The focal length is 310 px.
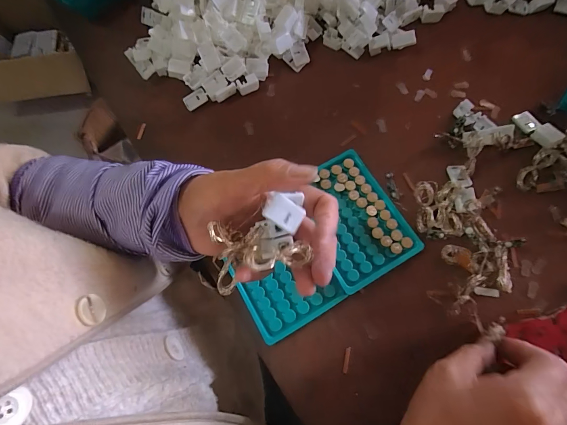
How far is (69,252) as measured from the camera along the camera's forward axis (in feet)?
0.77

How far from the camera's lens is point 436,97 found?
39.1 centimetres

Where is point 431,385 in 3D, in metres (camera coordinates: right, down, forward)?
(0.108, 0.126, 0.228)

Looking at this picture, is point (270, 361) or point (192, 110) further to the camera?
point (192, 110)

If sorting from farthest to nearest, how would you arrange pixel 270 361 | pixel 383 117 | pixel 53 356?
1. pixel 383 117
2. pixel 270 361
3. pixel 53 356

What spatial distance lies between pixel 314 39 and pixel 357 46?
6.1cm

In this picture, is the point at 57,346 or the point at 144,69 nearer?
the point at 57,346

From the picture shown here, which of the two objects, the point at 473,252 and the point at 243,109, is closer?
the point at 473,252

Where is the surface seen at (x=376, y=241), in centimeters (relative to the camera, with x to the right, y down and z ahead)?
(9.6, 3.0, 32.3)

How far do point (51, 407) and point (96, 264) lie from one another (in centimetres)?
9.8

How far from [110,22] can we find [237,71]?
0.20 m

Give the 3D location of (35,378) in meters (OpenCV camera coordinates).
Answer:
(-0.149, 0.100, 0.188)

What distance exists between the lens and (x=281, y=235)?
0.24 m

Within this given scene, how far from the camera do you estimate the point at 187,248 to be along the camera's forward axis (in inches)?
10.38

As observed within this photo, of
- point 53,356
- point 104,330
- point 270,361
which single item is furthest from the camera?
point 270,361

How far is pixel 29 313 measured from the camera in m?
0.19

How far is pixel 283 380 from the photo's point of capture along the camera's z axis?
293mm

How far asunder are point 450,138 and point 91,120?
931 mm

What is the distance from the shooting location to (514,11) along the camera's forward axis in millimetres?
422

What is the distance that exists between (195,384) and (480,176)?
36.7 centimetres

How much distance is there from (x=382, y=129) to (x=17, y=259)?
362mm

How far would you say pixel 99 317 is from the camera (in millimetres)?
231

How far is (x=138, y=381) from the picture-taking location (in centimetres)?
23.4
